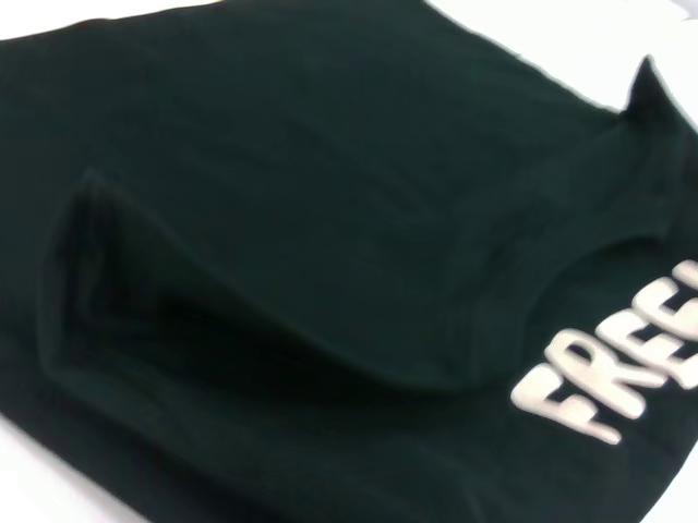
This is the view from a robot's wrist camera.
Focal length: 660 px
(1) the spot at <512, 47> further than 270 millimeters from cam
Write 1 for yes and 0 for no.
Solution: 1
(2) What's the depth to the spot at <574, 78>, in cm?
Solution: 59.8 centimeters
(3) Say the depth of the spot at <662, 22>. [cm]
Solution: 79.8 centimeters
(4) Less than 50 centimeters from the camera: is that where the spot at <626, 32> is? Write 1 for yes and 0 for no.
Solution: 0
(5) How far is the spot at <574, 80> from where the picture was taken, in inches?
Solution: 23.5 inches
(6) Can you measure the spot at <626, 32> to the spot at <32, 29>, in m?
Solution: 0.605 meters
